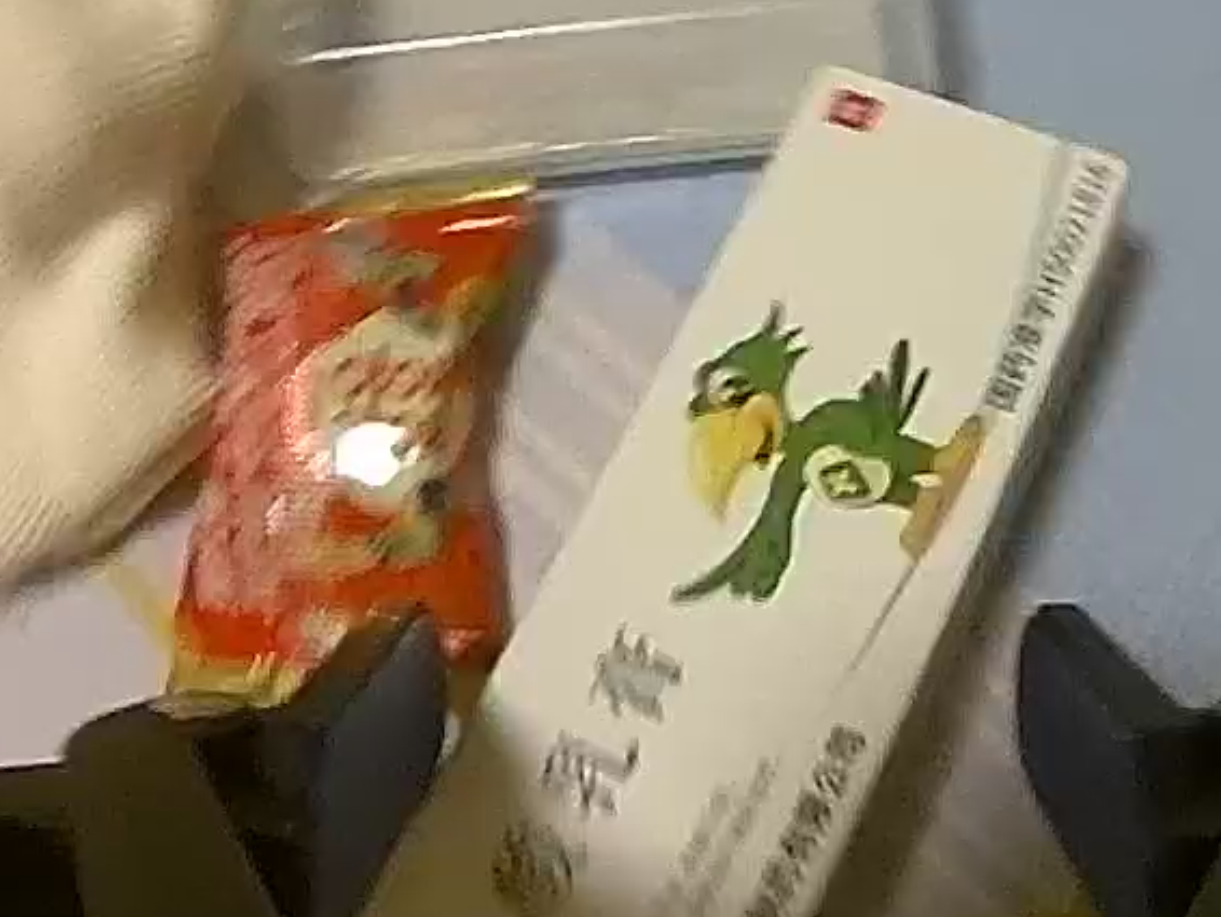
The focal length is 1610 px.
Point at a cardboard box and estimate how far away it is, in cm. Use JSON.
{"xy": [641, 816], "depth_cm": 14.6}
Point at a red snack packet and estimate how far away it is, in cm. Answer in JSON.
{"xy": [341, 505], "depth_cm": 18.3}
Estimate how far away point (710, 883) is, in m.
0.142
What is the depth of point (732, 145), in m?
0.221
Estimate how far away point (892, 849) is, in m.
0.169
